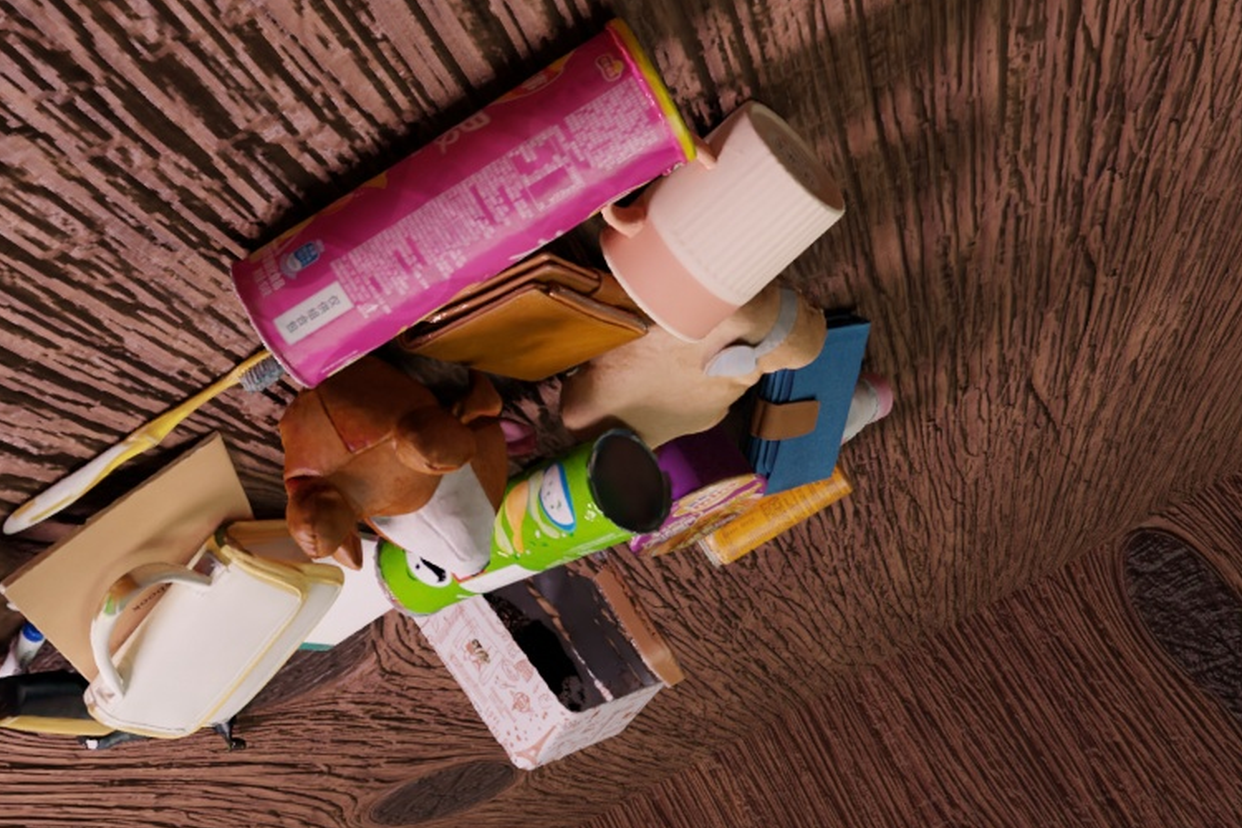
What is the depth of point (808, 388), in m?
1.116
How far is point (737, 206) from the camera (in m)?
0.767
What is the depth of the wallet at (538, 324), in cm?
86.1
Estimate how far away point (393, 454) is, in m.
0.839
